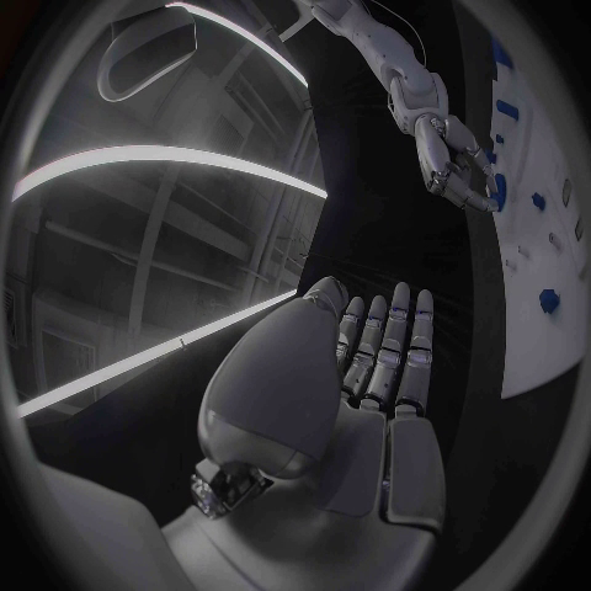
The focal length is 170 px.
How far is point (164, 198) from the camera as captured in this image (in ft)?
4.72
